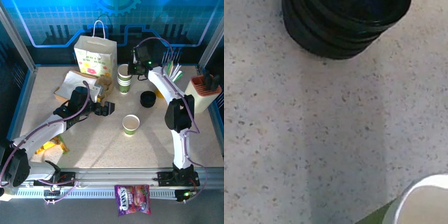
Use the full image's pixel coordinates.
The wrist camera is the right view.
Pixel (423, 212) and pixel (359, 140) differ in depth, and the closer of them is pixel (423, 212).
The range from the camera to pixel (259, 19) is 0.374 metres.
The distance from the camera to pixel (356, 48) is 0.368 metres.
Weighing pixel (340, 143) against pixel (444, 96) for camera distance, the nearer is pixel (340, 143).
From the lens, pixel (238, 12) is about 0.367 metres away.
